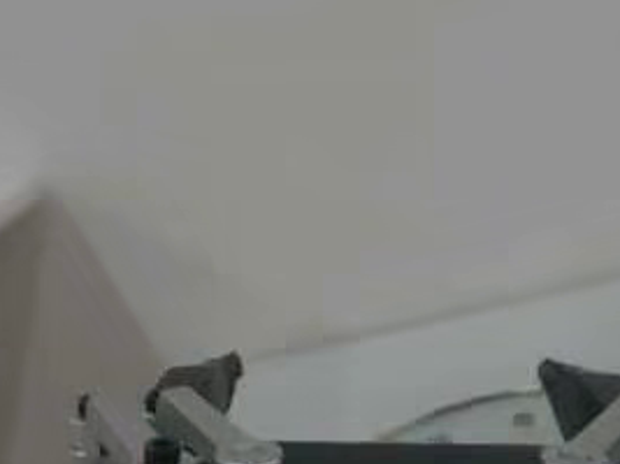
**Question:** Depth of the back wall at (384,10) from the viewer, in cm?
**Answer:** 55.4

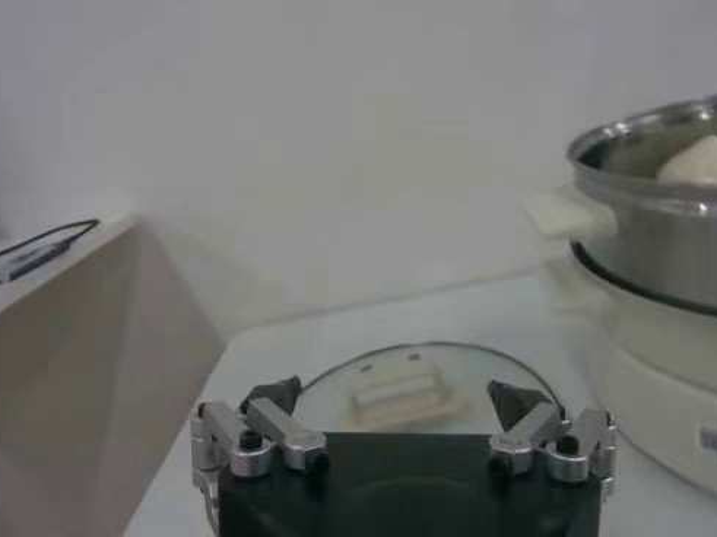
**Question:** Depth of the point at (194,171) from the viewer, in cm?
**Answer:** 64.3

